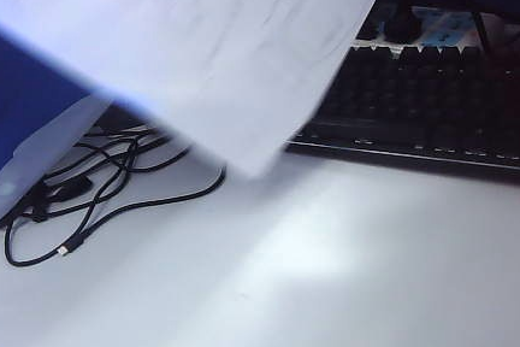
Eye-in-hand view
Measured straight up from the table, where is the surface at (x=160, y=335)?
0.0 inches

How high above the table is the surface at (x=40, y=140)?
1.4 inches

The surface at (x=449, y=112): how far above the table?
1.4 inches

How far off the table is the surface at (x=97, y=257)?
0.0 inches

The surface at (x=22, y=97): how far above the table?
3.3 inches

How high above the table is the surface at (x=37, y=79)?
3.6 inches

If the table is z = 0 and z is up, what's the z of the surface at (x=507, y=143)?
1.3 inches

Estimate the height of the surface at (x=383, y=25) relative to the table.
1.5 inches

